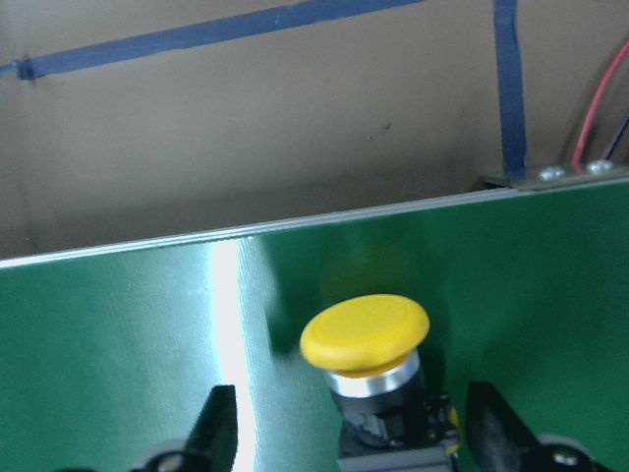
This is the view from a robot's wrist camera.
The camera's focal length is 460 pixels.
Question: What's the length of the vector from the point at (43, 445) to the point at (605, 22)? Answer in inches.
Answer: About 11.7 inches, straight-line.

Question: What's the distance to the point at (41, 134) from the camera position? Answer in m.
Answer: Somewhere near 0.244 meters.

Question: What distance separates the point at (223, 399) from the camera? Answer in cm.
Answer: It's roughly 13.8 centimeters from the lens.

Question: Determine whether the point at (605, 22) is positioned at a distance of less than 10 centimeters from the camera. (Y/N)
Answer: N

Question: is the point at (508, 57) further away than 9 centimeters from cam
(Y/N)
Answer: Y

